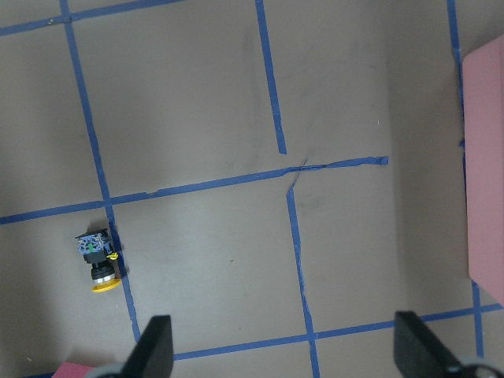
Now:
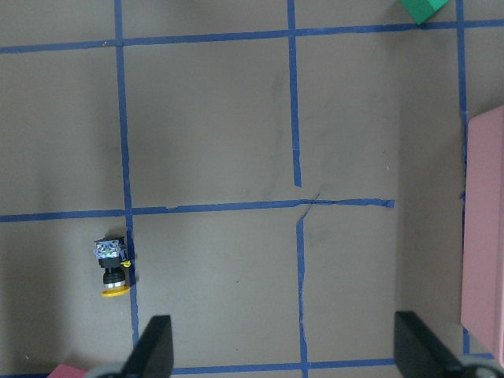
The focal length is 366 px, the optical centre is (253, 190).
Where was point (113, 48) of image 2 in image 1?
[61, 25]
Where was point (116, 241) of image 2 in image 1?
[99, 234]
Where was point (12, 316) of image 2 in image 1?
[6, 322]
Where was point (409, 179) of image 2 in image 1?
[402, 131]
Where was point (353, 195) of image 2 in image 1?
[344, 156]
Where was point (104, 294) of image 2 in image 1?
[95, 289]
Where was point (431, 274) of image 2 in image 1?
[433, 230]
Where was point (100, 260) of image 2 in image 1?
[85, 256]
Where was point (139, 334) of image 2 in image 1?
[139, 327]
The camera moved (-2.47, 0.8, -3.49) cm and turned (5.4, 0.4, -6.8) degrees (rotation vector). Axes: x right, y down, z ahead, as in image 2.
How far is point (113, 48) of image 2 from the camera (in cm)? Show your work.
In image 1: (61, 25)
Lens distortion: small
With the camera's turn undone = (61, 25) rotated by (-5.4, -0.4, 6.8) degrees = (84, 44)
Shift in x = 84 - 113 = -29 px
Pixels from centre = 84 - 253 = -169 px
Depth = (focal length * move right - pixels from centre * move ahead) / shift = (366 * (-2.47) - (-169) * (-3.49)) / (-29) = (-904.02 - 589.81) / (-29) = -1493.83 / (-29) = 51.5 cm
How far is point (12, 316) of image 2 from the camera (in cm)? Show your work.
In image 1: (6, 322)
Lens distortion: small
With the camera's turn undone = (6, 322) rotated by (-5.4, -0.4, 6.8) degrees = (-23, 331)
Shift in x = -23 - 12 = -35 px
Pixels from centre = -23 - 253 = -276 px
Depth = (focal length * move right - pixels from centre * move ahead) / shift = (366 * (-2.47) - (-276) * (-3.49)) / (-35) = (-904.02 - 963.24) / (-35) = -1867.26 / (-35) = 53.4 cm
